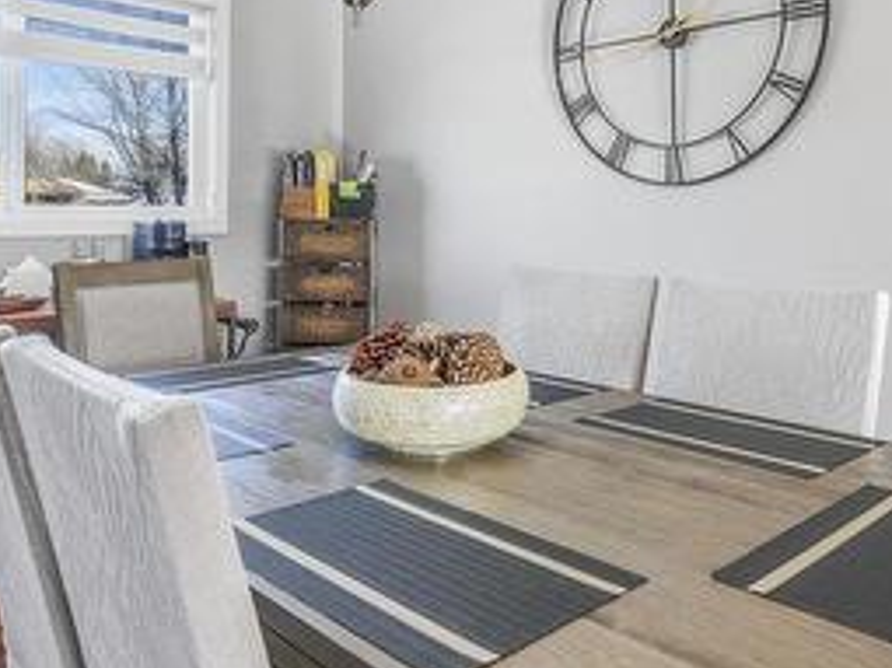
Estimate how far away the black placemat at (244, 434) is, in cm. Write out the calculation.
Endpoints: (216, 453), (290, 441)
Physical span ~ 12.9 cm
Span in pixels = sqrt((290 - 216)**2 + (453 - 441)**2) = 75 px
Focal length ~ 860 px
Depth = focal length * physical span / span in pixels = 860 * 12.9 / 75 = 147.9 cm
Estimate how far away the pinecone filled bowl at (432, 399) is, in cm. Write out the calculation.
Endpoints: (331, 390), (530, 390)
Physical span ~ 32.1 cm
Span in pixels = 530 - 331 = 199 px
Depth = focal length * physical span / span in pixels = 860 * 32.1 / 199 = 138.7 cm
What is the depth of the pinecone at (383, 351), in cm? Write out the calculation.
Endpoints: (397, 322), (362, 377)
Physical span ~ 11.4 cm
Span in pixels = sqrt((397 - 362)**2 + (377 - 322)**2) = 65 px
Depth = focal length * physical span / span in pixels = 860 * 11.4 / 65 = 150.8 cm
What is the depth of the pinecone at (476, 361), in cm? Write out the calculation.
Endpoints: (442, 364), (510, 364)
Physical span ~ 11.4 cm
Span in pixels = 510 - 442 = 68 px
Depth = focal length * physical span / span in pixels = 860 * 11.4 / 68 = 144.2 cm
